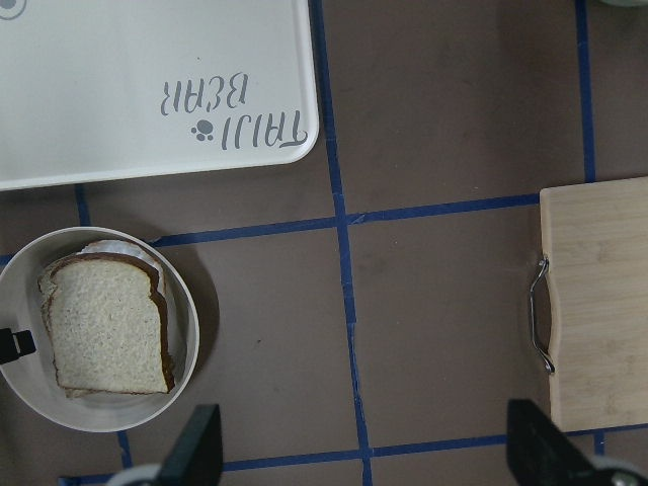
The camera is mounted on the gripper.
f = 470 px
> What's the actual width across the bread at <104, 304> (m)? Leave out the unit.
0.111
> Measure how far the bread at <104, 304> and the plate at <97, 412> are from each other. (Unit: m) Leave out the unit.
0.126
